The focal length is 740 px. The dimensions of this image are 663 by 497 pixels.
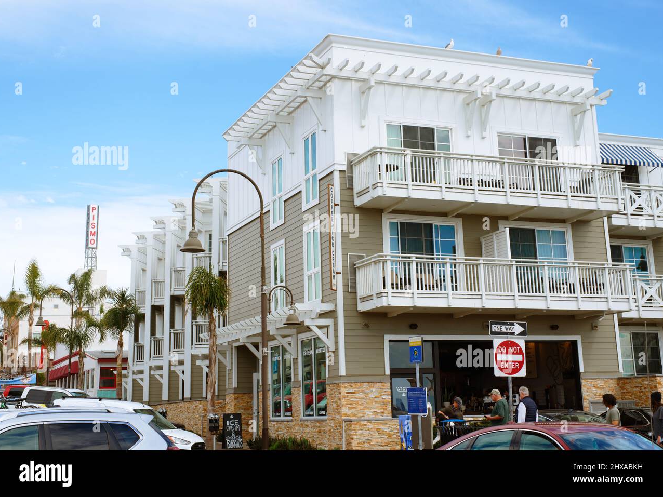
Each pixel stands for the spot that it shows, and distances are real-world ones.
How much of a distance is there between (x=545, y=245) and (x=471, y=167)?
13.4 feet

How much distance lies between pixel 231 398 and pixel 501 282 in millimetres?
12572

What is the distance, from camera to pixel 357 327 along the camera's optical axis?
73.3ft

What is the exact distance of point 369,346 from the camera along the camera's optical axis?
22.3m

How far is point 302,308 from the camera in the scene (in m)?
22.5

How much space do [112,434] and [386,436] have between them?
14.2 m

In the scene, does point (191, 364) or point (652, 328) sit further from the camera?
point (191, 364)

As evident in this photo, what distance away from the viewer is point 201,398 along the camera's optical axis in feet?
128

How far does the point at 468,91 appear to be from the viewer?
25.1 m

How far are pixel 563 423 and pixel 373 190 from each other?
14743 millimetres

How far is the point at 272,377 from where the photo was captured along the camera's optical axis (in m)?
26.9

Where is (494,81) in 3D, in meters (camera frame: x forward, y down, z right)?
(25.96, -5.88, 5.73)

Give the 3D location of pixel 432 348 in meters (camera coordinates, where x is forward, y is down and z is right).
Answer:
(23.05, 3.12, 3.16)

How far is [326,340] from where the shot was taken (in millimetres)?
22187

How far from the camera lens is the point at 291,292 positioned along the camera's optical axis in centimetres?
2572

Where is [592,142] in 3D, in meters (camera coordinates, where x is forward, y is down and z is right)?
(26.91, -3.88, 9.52)

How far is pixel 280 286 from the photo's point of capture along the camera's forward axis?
23.7m

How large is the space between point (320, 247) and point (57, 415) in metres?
15.7

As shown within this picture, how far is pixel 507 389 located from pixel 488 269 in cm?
396
